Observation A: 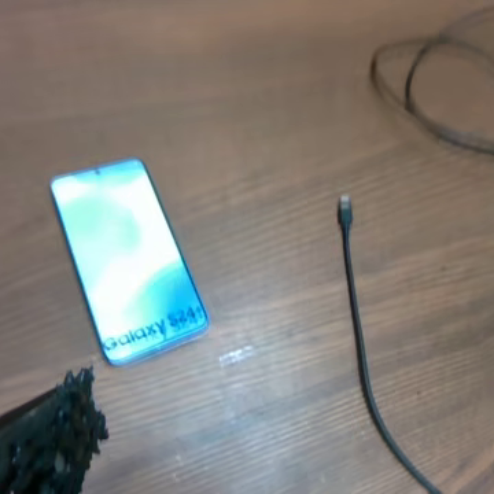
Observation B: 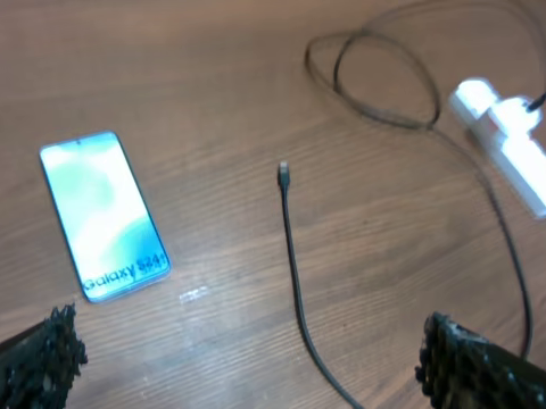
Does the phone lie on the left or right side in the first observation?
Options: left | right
left
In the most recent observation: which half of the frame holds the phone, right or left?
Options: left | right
left
